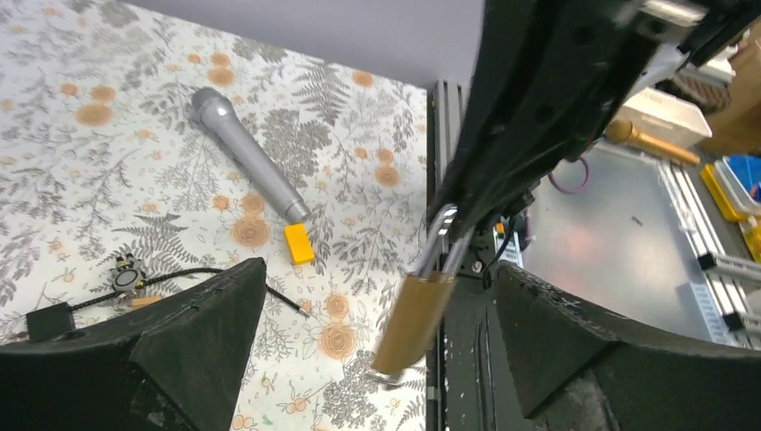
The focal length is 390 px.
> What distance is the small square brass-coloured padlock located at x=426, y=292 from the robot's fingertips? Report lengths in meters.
0.049
